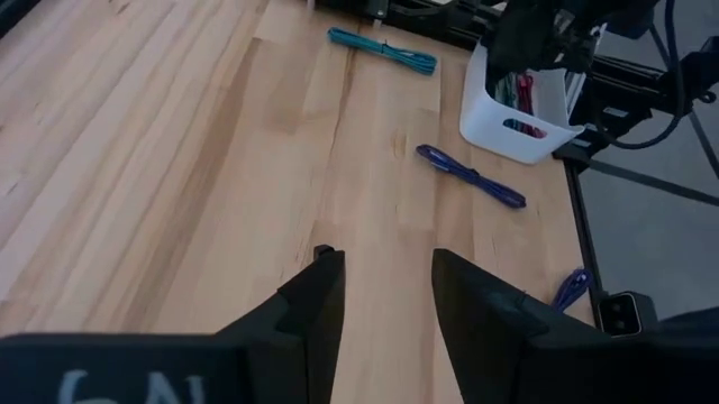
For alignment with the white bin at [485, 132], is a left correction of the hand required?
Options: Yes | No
No
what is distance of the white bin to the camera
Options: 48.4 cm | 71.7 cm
48.4 cm
